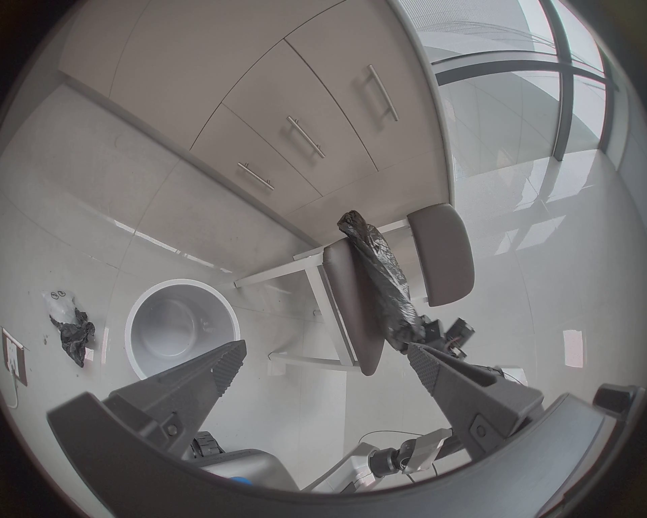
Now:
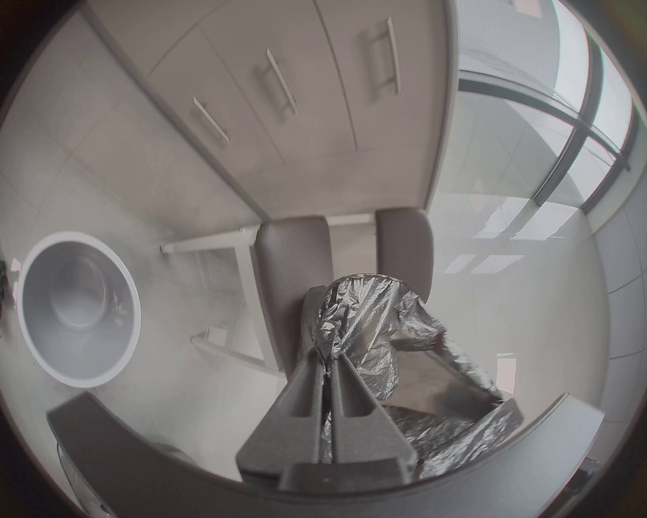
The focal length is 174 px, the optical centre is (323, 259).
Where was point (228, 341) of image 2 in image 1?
[301, 352]
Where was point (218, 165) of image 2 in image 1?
[265, 208]
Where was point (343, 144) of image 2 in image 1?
[366, 169]
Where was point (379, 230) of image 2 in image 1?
[414, 231]
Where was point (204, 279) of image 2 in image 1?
[272, 304]
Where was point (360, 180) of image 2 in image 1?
[387, 193]
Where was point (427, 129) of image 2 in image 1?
[430, 137]
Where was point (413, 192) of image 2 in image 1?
[435, 190]
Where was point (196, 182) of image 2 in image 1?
[251, 225]
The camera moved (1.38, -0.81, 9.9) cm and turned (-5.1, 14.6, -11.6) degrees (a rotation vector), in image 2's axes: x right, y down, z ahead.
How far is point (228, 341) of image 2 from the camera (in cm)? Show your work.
In image 1: (301, 352)
Lens distortion: too large to triangulate
Depth by eye ~ 67.1 cm
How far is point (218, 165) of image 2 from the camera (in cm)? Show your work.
In image 1: (265, 208)
Lens distortion: too large to triangulate
Depth by eye ~ 56.3 cm
